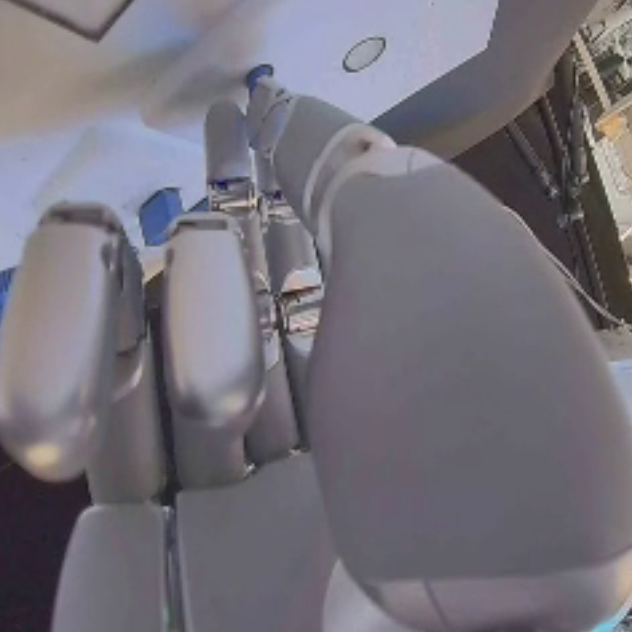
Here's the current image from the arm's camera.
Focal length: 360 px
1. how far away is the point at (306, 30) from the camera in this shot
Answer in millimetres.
Roughly 113 millimetres from the viewpoint.
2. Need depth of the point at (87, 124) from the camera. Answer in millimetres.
It's roughly 105 millimetres from the lens.
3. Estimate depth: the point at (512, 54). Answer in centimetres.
Roughly 23.9 centimetres.
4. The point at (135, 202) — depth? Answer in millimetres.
166 millimetres, roughly.
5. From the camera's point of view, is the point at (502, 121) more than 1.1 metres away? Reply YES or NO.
NO
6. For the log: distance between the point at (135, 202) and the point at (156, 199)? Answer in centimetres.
I get 1.1 centimetres.
